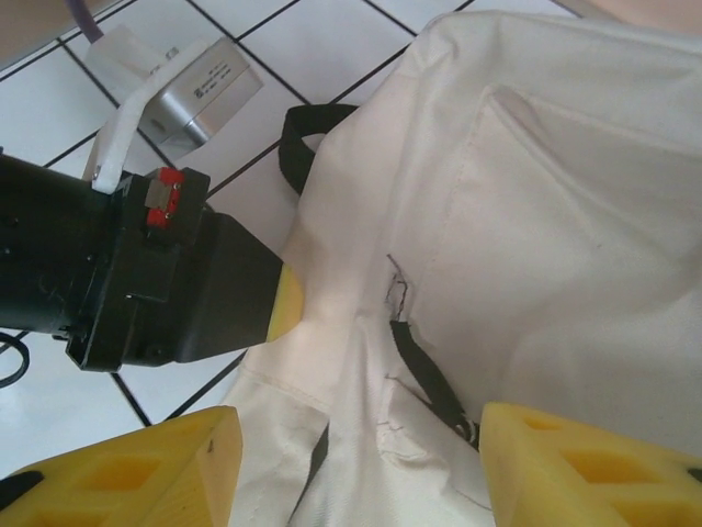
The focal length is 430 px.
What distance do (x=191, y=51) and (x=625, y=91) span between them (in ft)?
0.672

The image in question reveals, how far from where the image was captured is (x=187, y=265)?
0.517ft

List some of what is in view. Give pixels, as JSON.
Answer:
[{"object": "short dark strip", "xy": [429, 383]}]

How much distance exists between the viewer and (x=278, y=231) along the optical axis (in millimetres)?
268

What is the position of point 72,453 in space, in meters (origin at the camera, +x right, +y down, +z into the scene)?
(-0.045, 0.030, 0.070)

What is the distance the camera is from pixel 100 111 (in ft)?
1.025

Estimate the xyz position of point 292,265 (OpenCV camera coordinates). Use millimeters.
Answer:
(-31, -2, 228)

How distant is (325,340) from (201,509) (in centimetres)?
14.3

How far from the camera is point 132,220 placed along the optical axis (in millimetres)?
129

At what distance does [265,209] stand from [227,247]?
114 millimetres

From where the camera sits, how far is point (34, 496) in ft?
0.193

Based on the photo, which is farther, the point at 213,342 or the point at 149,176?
the point at 213,342

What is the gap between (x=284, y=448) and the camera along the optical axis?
205mm

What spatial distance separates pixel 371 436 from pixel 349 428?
1.1 cm

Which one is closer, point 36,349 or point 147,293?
point 147,293

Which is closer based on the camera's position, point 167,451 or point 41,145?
point 167,451

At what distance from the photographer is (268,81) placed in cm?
31.4

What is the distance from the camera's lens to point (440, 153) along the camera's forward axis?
20.8cm
